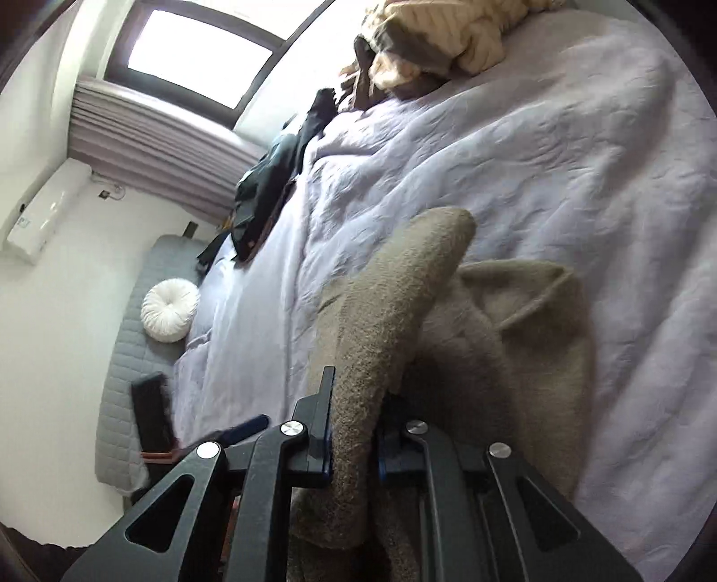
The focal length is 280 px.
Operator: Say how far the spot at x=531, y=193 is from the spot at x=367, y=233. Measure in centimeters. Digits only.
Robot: 18.7
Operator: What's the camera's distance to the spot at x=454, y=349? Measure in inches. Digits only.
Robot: 6.6
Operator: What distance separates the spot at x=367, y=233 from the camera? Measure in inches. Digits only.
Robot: 12.1
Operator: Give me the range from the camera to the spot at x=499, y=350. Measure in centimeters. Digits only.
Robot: 14.6
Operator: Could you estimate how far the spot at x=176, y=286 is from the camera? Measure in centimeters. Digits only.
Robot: 129.6
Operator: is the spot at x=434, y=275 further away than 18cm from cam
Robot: nope
